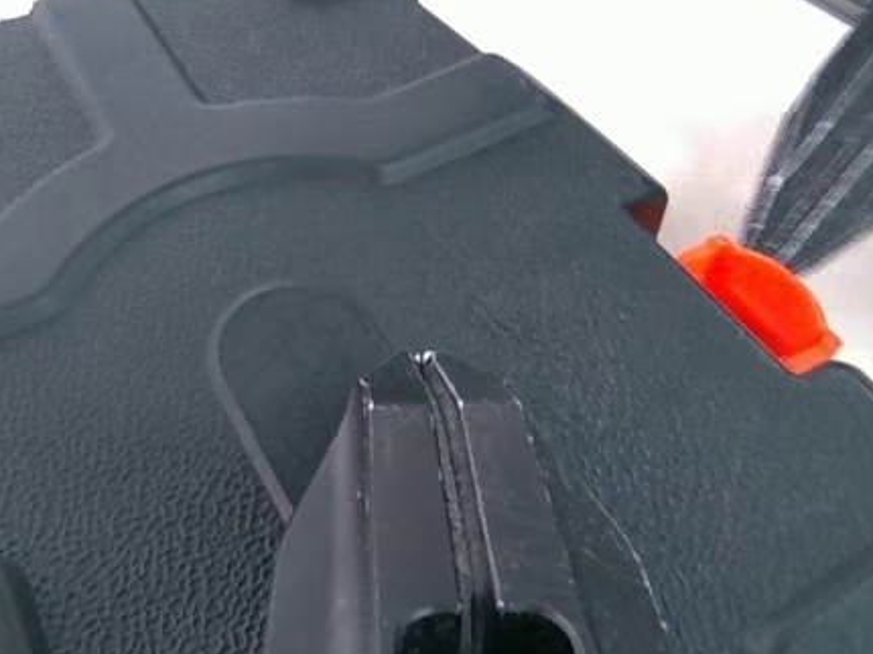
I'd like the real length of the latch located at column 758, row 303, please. 27 millimetres
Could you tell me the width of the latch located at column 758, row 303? 12 millimetres
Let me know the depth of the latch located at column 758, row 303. 130 millimetres
